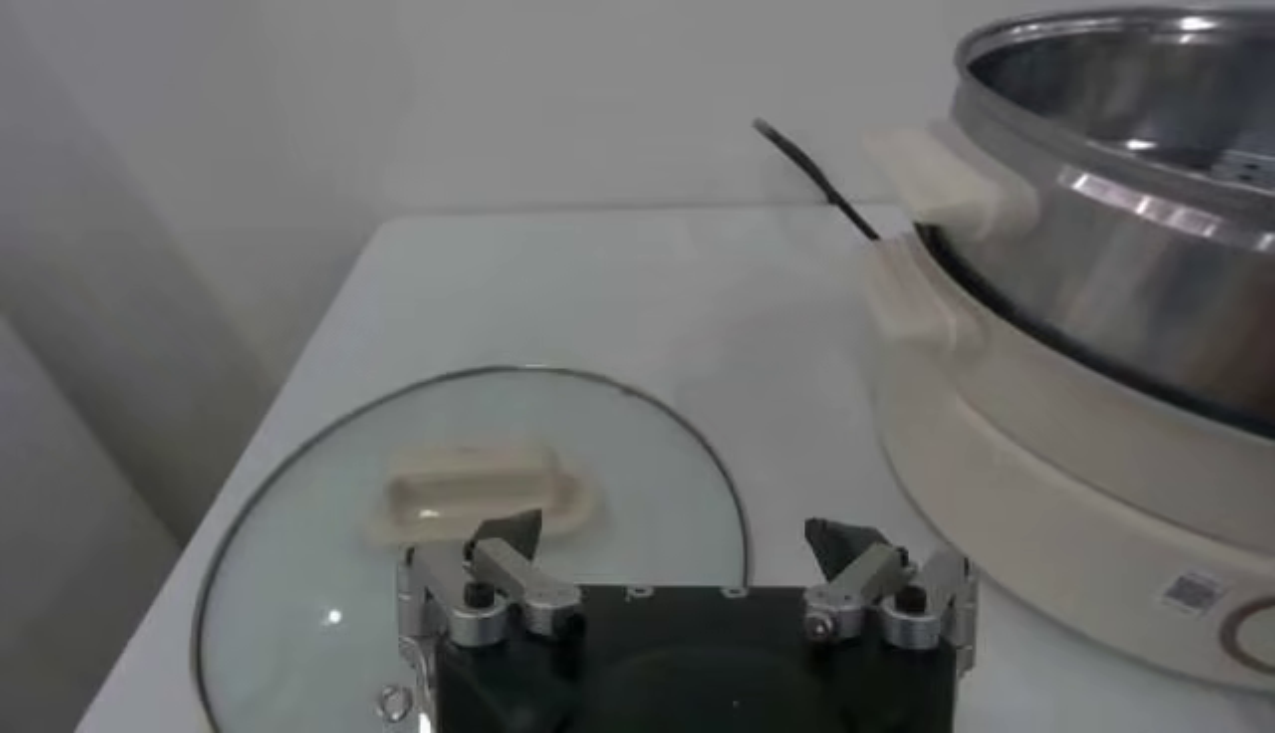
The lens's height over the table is 11.6 inches.
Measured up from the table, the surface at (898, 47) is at 5.6 inches.
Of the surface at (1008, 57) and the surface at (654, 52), the surface at (654, 52) is lower.
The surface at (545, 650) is 7.0 inches above the table.
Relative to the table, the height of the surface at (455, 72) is 5.1 inches.
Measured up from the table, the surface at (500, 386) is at 0.0 inches.
